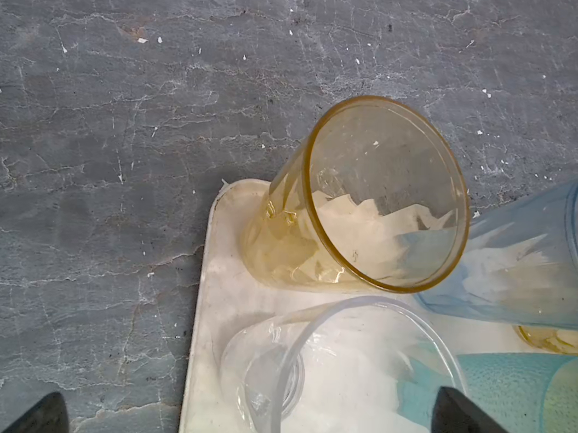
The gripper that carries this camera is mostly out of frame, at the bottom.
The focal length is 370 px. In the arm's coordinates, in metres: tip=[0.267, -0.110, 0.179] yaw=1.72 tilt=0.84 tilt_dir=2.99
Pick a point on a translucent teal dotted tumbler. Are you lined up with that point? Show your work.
Translucent teal dotted tumbler: at (561, 402)
Going straight down, the gripper lands at: (172, 371)
Error right in the image ≈ 0.182 m
Error up in the image ≈ -0.011 m
Image right, in the arm's axes = (cos(yaw), sin(yaw)) = (cos(1.72), sin(1.72)) = (-0.149, 0.989)
Image up, in the arm's axes = (-sin(yaw), cos(yaw)) = (-0.989, -0.149)
Move = error right · image right + error up · image up = 0.182 · (-0.149, 0.989) + (-0.011) · (-0.989, -0.149) = (-0.016, 0.182) m
Goal = tip + move = (0.267, -0.110) + (-0.016, 0.182) = (0.251, 0.072) m
Distance to move = √((-0.016)² + 0.182²) = 0.183 m
Lined up (within 0.02 m)? 0.183 ≥ 0.02, so no
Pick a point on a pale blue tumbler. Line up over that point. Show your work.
Pale blue tumbler: at (568, 260)
Going straight down, the gripper lands at: (172, 371)
Error right in the image ≈ 0.178 m
Error up in the image ≈ 0.053 m
Image right, in the arm's axes = (cos(yaw), sin(yaw)) = (cos(1.72), sin(1.72)) = (-0.149, 0.989)
Image up, in the arm's axes = (-sin(yaw), cos(yaw)) = (-0.989, -0.149)
Move = error right · image right + error up · image up = 0.178 · (-0.149, 0.989) + 0.053 · (-0.989, -0.149) = (-0.079, 0.168) m
Goal = tip + move = (0.267, -0.110) + (-0.079, 0.168) = (0.188, 0.058) m
Distance to move = √((-0.079)² + 0.168²) = 0.186 m
Lined up before moving (within 0.02 m)? 0.186 ≥ 0.02, so no
